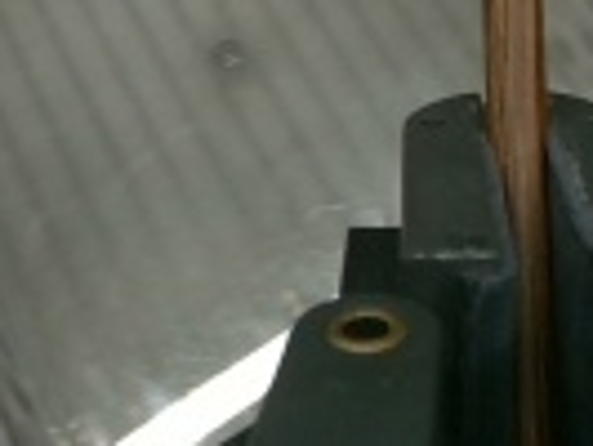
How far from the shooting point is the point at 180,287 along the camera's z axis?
230mm

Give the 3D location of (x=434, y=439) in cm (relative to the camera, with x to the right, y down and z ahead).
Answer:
(0.9, 1.4, 6.4)

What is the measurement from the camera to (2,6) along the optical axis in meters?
0.257

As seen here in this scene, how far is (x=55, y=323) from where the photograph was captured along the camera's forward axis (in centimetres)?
22.9

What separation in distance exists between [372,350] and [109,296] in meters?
0.165

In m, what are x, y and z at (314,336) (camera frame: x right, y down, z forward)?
(0.002, 0.008, 0.074)

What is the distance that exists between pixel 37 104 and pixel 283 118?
60 mm

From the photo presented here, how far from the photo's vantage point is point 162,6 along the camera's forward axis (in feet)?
0.836

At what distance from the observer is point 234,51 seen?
0.818ft

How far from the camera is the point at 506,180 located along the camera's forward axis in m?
0.096

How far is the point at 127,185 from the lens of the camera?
9.42 inches

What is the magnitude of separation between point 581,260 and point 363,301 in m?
0.020

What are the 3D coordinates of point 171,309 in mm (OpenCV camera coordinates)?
(-27, 19, 228)

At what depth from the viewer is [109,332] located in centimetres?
22.8

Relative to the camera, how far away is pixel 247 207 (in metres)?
0.236
